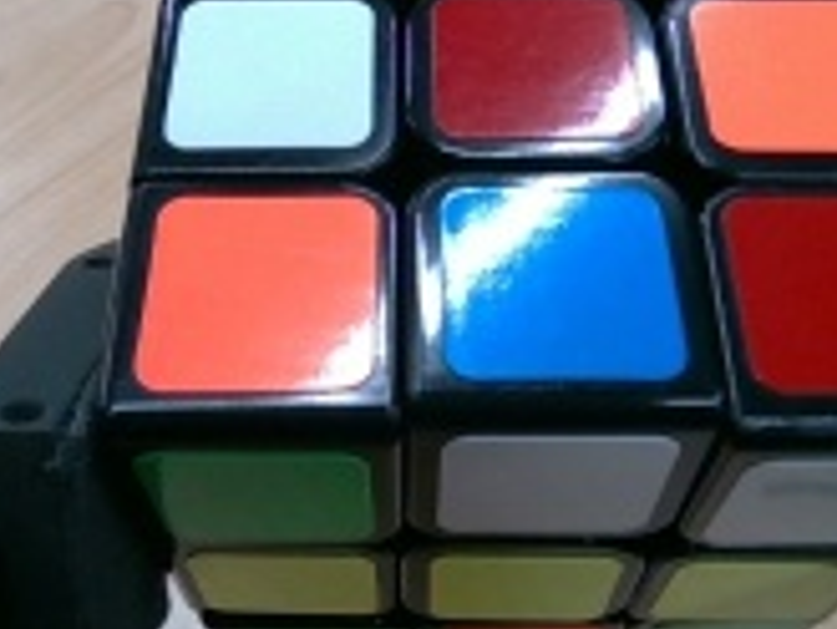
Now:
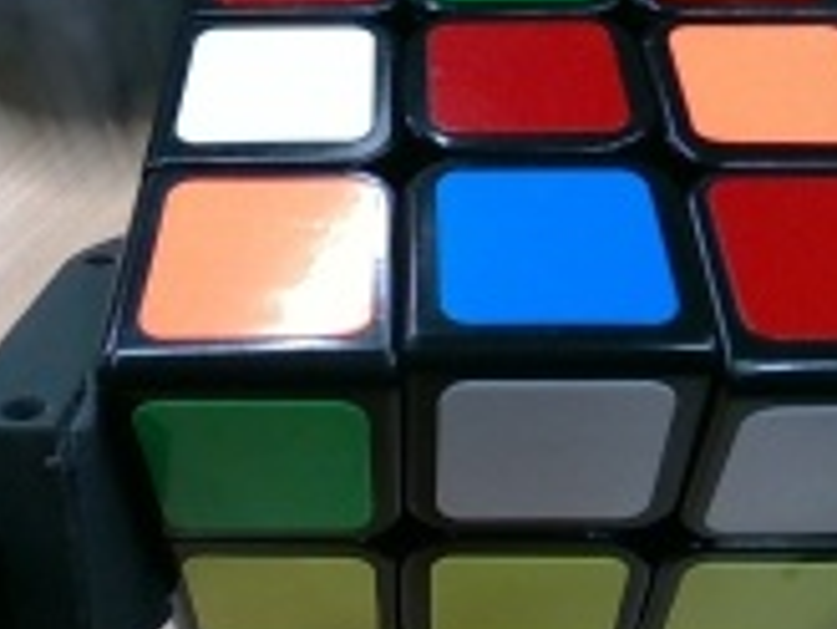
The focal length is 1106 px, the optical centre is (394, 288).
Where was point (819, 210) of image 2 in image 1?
moved
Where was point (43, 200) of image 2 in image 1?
out of view
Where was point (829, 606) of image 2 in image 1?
moved
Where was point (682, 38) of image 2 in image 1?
moved
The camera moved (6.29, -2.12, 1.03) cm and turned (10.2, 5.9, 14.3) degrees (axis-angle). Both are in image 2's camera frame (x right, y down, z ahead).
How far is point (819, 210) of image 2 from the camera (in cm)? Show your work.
In image 1: it moved, so can't triangulate
Depth by eye ~ 8.3 cm
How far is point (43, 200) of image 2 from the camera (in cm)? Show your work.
In image 1: out of view, so can't triangulate
Depth by eye ~ 32.5 cm
